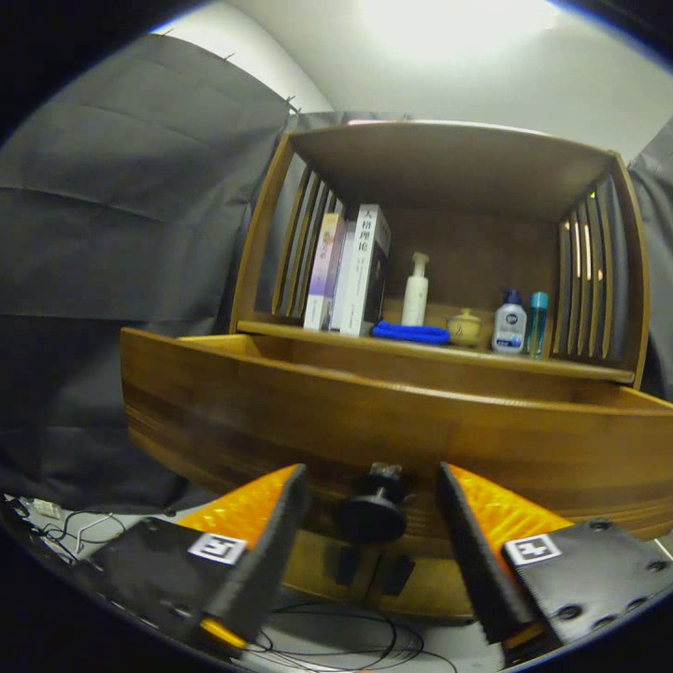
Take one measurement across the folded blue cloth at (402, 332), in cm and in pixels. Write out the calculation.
Physical span: about 13.6 cm
Edges: (371, 329), (448, 337)
Apparent span = sqrt((448 - 371)^2 + (337 - 329)^2) = 77 px
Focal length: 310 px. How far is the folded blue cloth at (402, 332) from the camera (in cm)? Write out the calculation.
Depth = focal length * physical span / apparent span = 310 * 13.6 / 77 = 54.8 cm
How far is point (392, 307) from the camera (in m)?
0.701
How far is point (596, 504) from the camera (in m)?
0.123
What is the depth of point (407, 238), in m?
0.697
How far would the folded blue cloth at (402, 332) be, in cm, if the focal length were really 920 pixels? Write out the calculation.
Depth = focal length * physical span / apparent span = 920 * 13.6 / 77 = 162.5 cm
